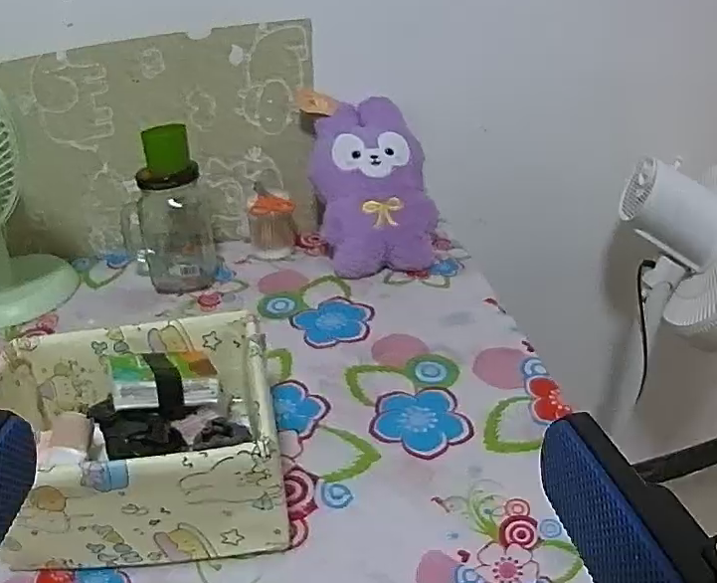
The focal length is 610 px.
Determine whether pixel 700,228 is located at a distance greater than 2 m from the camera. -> no
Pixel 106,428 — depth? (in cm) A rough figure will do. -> 37 cm.
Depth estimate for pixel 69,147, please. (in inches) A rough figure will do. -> Roughly 28 in.
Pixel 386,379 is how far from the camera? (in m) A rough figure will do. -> It's about 0.52 m away.
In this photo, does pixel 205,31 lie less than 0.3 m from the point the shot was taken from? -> no
